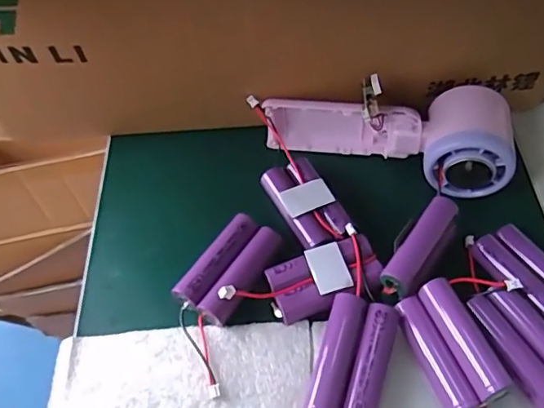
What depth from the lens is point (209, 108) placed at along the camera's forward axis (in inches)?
14.86

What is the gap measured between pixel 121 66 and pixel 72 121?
73mm

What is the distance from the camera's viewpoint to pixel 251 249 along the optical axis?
1.069 ft

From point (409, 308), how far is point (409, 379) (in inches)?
1.48

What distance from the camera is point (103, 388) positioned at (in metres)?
0.294

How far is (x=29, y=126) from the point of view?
389 millimetres

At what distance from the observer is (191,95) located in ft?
1.190

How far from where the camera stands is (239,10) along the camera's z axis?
299 millimetres

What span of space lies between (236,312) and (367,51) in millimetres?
181

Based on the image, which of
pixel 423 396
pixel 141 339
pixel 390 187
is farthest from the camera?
pixel 390 187

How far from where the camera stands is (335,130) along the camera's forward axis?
38.4 cm

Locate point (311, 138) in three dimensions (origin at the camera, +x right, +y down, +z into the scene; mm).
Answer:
(29, -48, 389)

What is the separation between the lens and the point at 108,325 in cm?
31.9

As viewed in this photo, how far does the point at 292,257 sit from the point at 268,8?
14.4 centimetres

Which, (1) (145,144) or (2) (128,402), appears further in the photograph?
(1) (145,144)

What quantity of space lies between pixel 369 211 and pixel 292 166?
65mm

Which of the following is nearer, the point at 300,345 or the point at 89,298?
the point at 300,345

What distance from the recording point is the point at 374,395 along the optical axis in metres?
0.264

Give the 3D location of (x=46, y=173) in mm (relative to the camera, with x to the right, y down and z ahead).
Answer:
(-257, -35, 633)

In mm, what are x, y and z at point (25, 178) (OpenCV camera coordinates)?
(-281, -29, 636)

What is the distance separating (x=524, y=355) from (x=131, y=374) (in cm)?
20.9

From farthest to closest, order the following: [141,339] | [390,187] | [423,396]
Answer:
[390,187] > [141,339] > [423,396]
